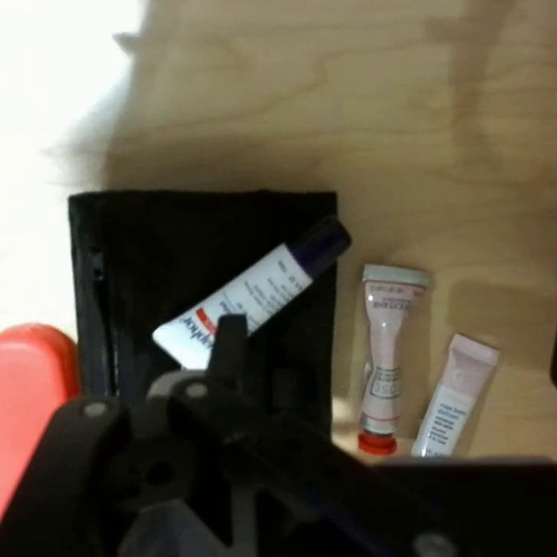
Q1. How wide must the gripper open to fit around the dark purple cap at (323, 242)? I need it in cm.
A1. around 2.2 cm

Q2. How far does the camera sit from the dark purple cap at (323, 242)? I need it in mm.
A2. around 213 mm

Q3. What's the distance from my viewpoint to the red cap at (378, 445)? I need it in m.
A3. around 0.242 m

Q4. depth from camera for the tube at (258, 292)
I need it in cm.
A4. around 21.4 cm

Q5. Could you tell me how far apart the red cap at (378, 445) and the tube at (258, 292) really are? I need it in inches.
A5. around 3.4 in

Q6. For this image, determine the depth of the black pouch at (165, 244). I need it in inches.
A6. around 8.4 in

